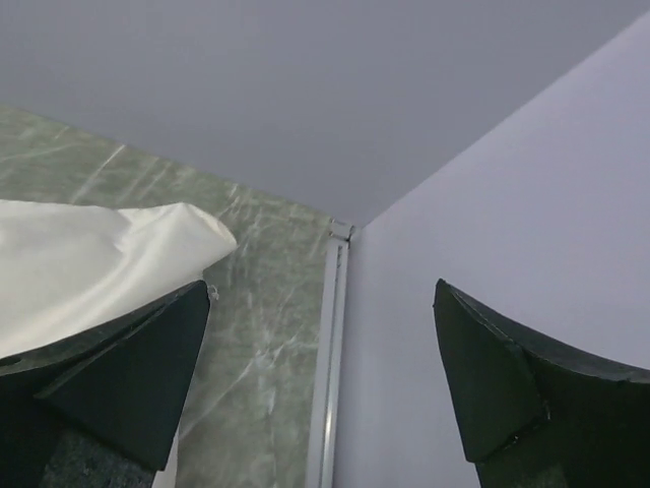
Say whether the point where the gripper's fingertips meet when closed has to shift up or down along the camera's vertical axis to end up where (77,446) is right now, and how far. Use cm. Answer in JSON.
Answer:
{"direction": "down", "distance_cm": 2.1}

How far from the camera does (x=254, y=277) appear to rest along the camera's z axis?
571 millimetres

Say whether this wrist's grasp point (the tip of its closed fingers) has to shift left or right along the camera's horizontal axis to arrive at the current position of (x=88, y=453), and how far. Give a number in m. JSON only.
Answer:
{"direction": "left", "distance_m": 0.044}

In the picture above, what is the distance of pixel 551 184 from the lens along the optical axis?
378 mm

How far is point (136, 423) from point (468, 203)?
1.452ft

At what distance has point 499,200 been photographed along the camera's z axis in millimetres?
433

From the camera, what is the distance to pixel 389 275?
586 millimetres

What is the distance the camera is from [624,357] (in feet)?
0.922

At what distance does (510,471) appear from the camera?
8.5 centimetres

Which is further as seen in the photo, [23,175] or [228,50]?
[23,175]

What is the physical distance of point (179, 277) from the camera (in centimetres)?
39.2

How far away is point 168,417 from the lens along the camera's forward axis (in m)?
0.115

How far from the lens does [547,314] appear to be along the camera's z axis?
13.51 inches

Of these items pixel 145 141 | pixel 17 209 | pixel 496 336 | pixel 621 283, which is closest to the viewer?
pixel 496 336

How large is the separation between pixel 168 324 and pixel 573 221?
0.350 meters

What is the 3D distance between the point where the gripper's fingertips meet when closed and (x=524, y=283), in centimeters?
29.2

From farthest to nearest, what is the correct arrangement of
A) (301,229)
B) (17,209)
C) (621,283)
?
1. (301,229)
2. (17,209)
3. (621,283)

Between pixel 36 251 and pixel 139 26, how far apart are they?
0.239 metres

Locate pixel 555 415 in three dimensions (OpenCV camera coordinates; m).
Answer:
(0.038, 0.030, 0.067)

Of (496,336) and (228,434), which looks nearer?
(496,336)

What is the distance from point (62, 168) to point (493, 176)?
0.526 metres

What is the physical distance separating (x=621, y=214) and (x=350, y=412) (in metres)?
0.417

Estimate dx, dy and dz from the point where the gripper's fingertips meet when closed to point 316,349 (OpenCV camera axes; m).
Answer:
(-0.019, 0.137, 0.429)

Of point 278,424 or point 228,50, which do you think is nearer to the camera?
point 228,50

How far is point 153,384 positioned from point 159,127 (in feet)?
1.603

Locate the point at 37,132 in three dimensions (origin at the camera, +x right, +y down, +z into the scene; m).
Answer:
(-0.375, -0.138, 0.500)

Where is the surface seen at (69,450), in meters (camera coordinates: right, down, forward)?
(-0.049, 0.039, 0.074)
